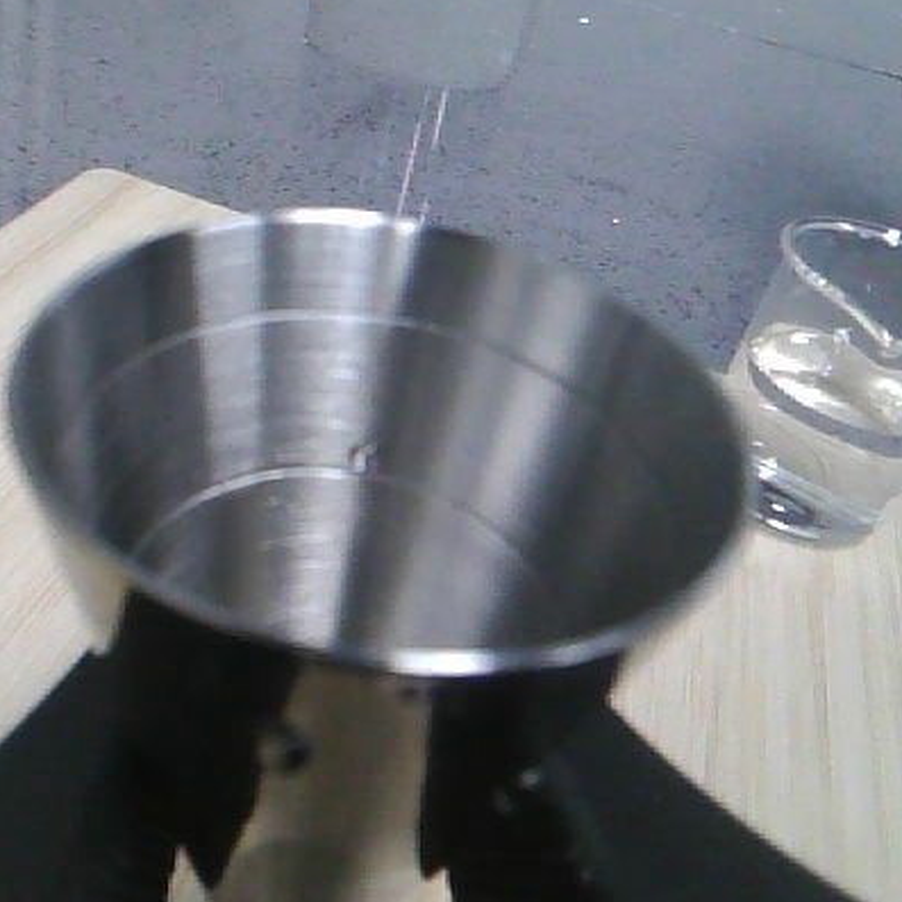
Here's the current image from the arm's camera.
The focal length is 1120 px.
The gripper tips — how far from the cup at pixel x=871, y=335 (millimetres)?
Answer:
181
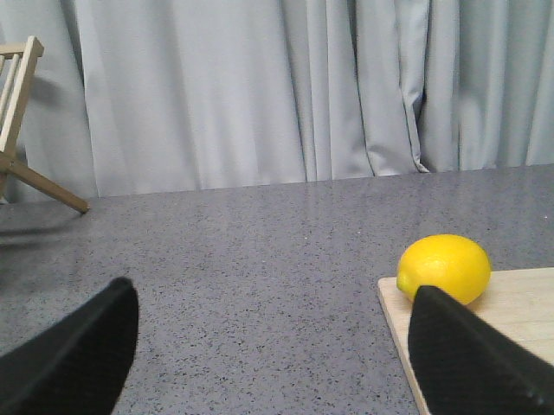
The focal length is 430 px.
The gripper tips — how far from the lemon at pixel x=451, y=263 (millimetres)?
Answer:
289
